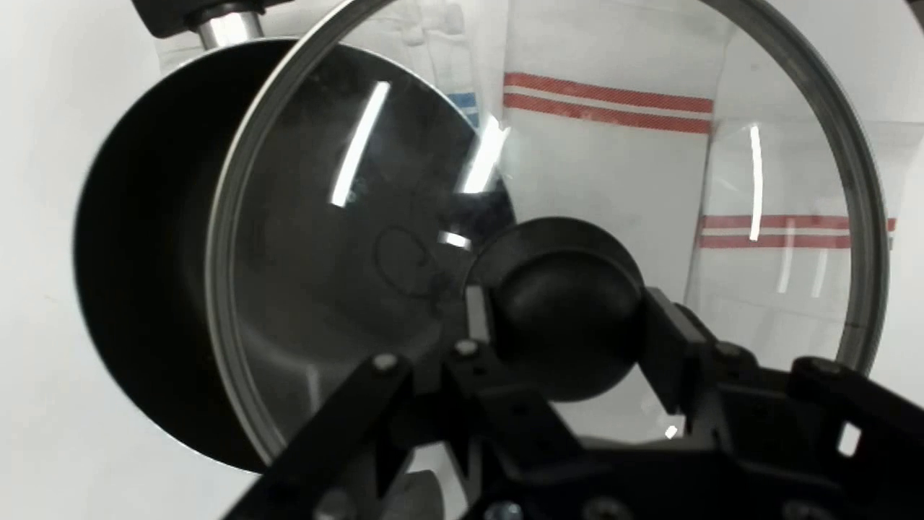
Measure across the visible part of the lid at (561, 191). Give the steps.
Real size ≈ 24.5 cm
Edges: (208, 245), (867, 146)
Apparent size = √((867 − 208)² + (245 − 146)²) = 666 px
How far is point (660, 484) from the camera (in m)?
0.088
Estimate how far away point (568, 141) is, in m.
0.377
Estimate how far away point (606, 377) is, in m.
0.157
